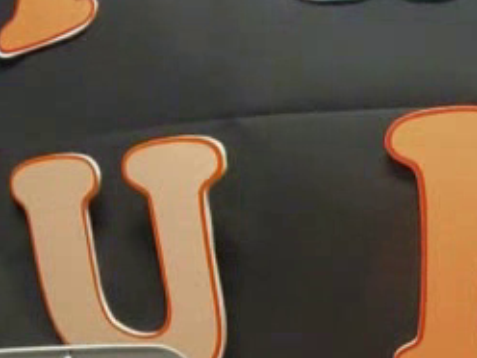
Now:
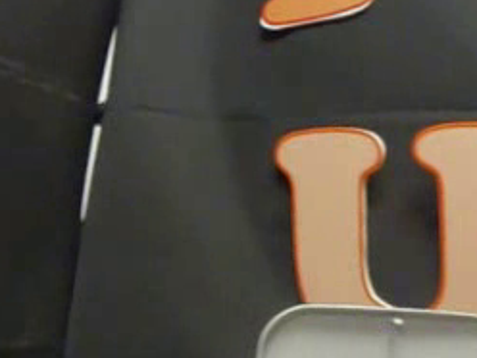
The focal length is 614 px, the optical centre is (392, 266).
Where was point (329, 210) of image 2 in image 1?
[62, 240]
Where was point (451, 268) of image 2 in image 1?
[172, 289]
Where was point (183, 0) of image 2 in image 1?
out of view
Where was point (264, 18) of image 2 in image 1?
out of view
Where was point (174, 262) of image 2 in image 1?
out of view
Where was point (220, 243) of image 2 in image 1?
out of view
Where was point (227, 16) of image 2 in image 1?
out of view
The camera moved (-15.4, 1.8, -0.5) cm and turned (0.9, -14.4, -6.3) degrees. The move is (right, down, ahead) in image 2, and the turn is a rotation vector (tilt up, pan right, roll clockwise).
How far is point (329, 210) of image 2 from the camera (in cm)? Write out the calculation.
Match in image 1: (62, 240)
Lens distortion: too large to triangulate
Estimated depth ≈ 83.1 cm
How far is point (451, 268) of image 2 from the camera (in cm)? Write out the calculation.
Match in image 1: (172, 289)
Lens distortion: too large to triangulate
Estimated depth ≈ 75.8 cm
